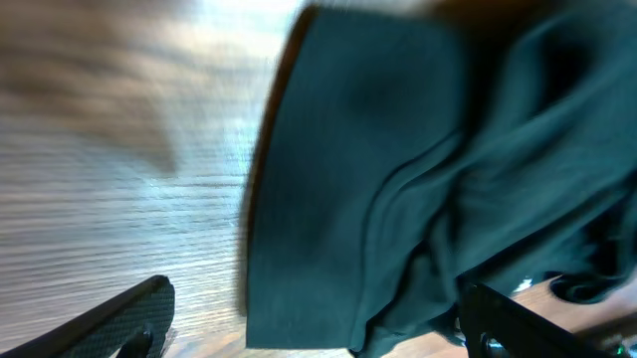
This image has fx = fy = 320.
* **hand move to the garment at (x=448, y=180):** 56 mm to the right, 11 mm up, 55 mm forward
